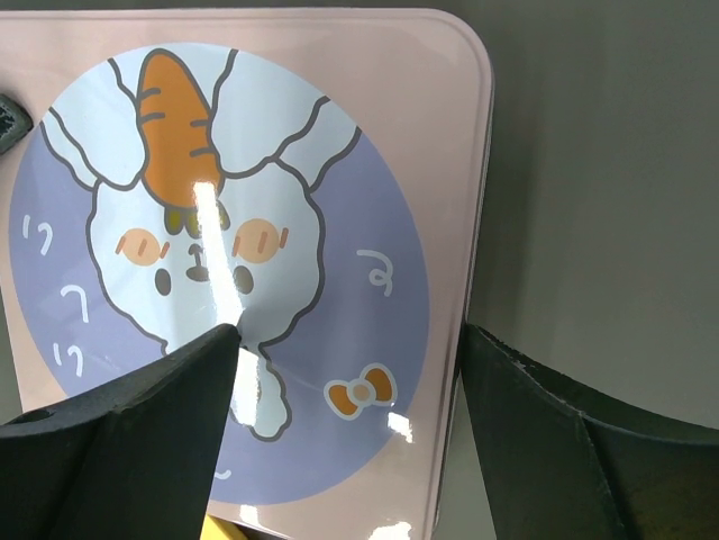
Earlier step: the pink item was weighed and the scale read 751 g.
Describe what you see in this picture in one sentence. Two dark gripper fingers are over a shiny pink item with rounded corners, decorated with a cartoon animal on a round purple background, above a plain grey surface.
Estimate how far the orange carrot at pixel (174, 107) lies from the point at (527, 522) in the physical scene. about 148 mm
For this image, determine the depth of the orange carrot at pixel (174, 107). about 137 mm
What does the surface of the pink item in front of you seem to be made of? It seems to be made of smooth, glossy plastic or coated metal.
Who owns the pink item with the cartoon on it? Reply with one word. Unknown
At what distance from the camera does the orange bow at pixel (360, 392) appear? about 140 mm
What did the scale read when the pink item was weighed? It read 751 g.
